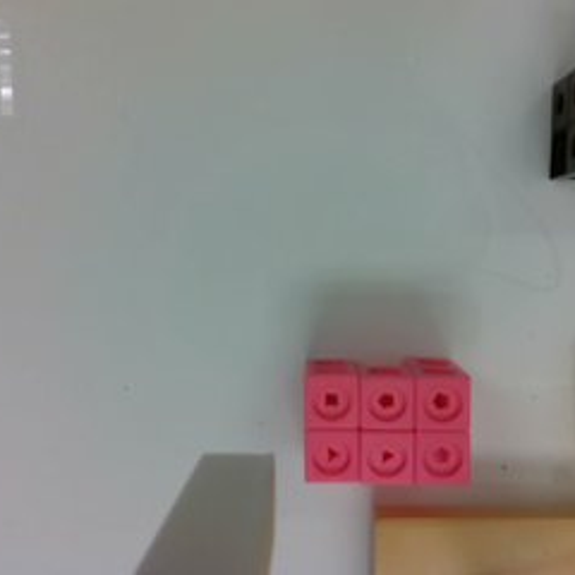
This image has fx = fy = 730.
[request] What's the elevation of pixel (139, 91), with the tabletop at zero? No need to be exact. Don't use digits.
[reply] zero millimetres
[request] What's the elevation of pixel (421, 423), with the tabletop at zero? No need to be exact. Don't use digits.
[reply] thirty-eight millimetres
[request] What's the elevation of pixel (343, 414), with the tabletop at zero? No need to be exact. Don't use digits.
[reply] thirty-six millimetres
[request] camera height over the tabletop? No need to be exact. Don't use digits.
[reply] two hundred ninety-six millimetres
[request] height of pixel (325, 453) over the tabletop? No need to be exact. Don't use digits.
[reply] thirty-six millimetres
